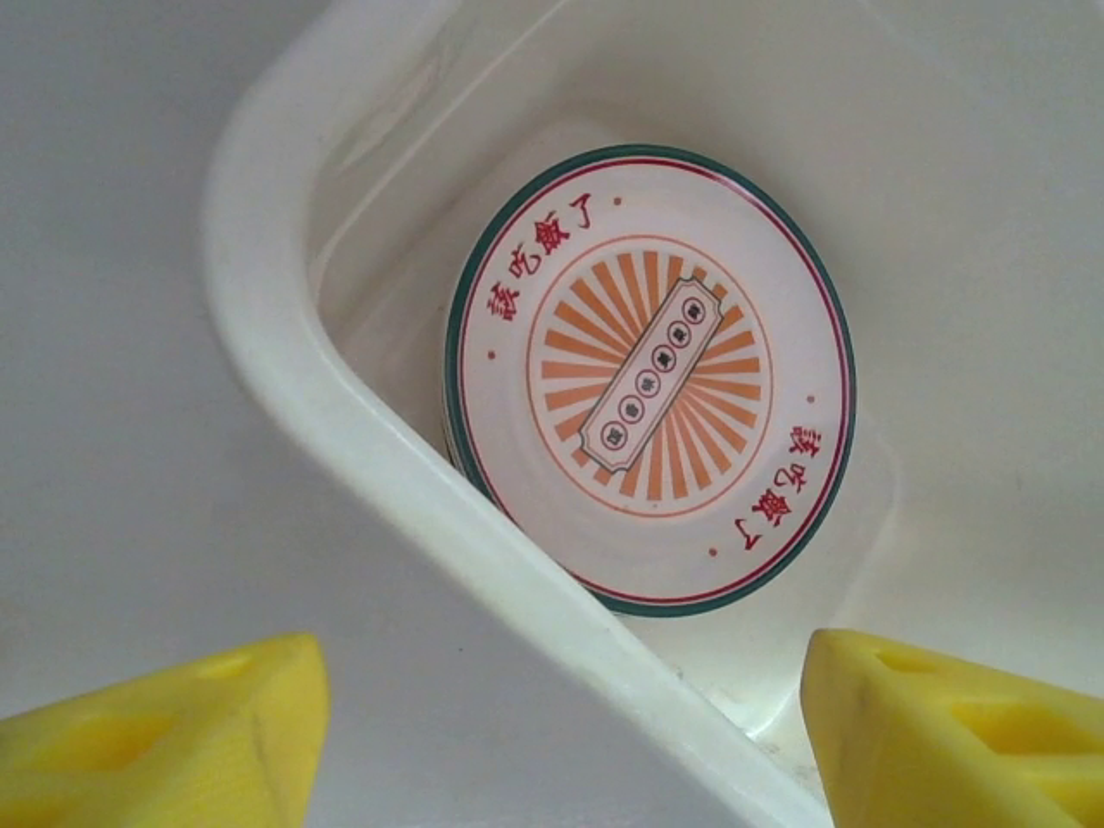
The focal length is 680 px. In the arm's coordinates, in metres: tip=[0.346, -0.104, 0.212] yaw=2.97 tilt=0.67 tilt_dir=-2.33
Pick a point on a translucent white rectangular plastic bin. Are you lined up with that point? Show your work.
Translucent white rectangular plastic bin: pixel (399, 468)
Where the gripper would land, going straight down: (523, 640)
Offset right in the image ≈ -0.020 m
Offset up in the image ≈ 0.027 m
Image right, in the arm's axes = (cos(yaw), sin(yaw)) = (cos(2.97), sin(2.97)) = (-0.985, 0.171)
Image up, in the arm's axes = (-sin(yaw), cos(yaw)) = (-0.171, -0.985)
Move = offset right * image right + offset up * image up = -0.020 * (-0.985, 0.171) + 0.027 * (-0.171, -0.985) = (0.015, -0.030) m
New position = tip + move = (0.346, -0.104) + (0.015, -0.030) = (0.361, -0.134) m
Length of the move = sqrt(0.015^2 + (-0.030)^2) = 0.034 m
Lined up (within 0.02 m)? 0.034 >= 0.02, so no
